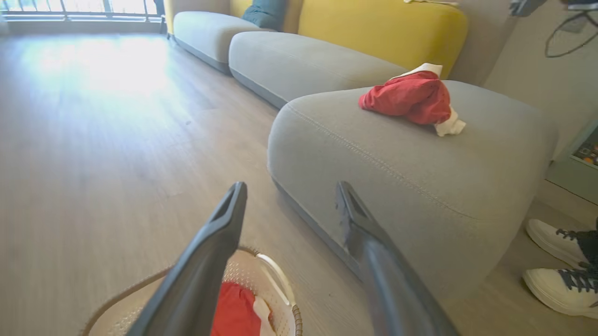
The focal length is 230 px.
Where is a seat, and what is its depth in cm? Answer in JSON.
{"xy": [397, 177], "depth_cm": 40.1}
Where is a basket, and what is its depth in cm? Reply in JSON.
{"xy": [275, 275], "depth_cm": 40.8}
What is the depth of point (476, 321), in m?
0.54
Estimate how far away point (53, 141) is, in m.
0.87
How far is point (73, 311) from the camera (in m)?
0.44
